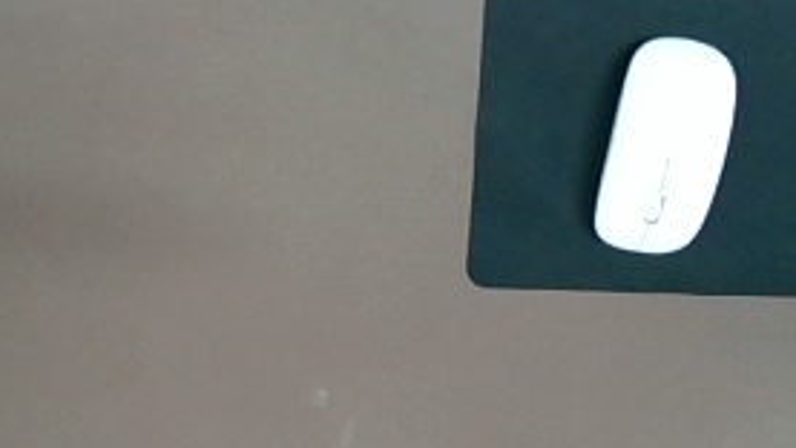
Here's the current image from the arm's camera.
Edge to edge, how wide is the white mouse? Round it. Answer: 6 centimetres.
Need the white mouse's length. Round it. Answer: 11 centimetres.
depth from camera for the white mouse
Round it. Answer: 56 centimetres.
